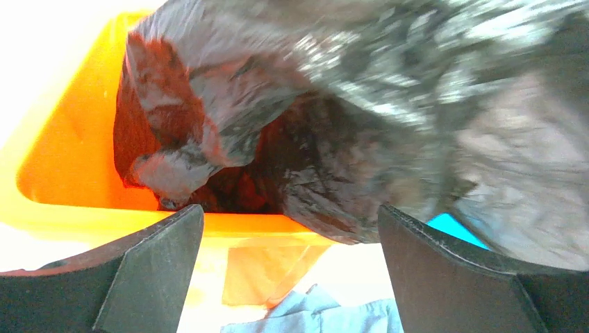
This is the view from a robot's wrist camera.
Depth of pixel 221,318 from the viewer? around 50.6 centimetres
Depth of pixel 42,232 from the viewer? around 18.8 centimetres
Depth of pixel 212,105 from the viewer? around 13.2 centimetres
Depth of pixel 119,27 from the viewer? around 34.0 centimetres
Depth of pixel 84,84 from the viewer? around 27.9 centimetres
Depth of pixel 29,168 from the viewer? around 20.9 centimetres
